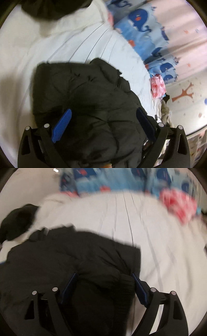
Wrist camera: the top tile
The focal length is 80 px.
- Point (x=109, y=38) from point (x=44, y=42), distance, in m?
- 0.461 metres
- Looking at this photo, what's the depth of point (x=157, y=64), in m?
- 0.860 metres
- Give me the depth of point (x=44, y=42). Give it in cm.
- 13.9 centimetres
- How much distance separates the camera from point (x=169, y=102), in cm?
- 130.1 centimetres
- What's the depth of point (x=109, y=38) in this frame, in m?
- 0.490 metres
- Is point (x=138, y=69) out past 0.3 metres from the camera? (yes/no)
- yes
